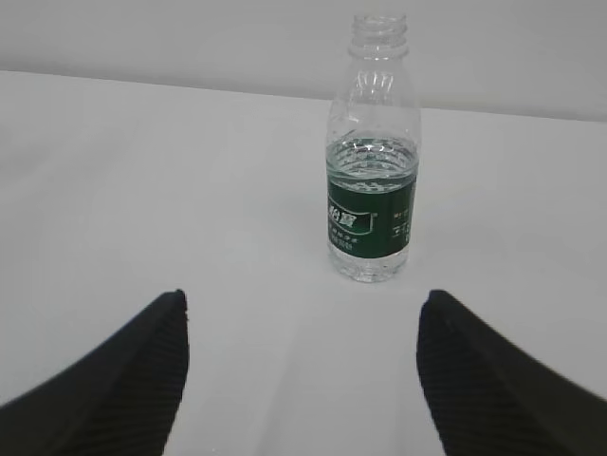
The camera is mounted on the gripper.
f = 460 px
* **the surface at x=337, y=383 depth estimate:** 27.1 centimetres
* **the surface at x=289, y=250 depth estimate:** 36.2 centimetres
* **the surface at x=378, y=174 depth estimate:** 27.8 centimetres
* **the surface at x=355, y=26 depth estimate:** 25.9 centimetres
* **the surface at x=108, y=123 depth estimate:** 53.6 centimetres
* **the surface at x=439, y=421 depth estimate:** 10.7 centimetres
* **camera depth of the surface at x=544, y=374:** 8.1 centimetres
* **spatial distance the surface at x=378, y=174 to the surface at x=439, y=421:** 18.6 centimetres
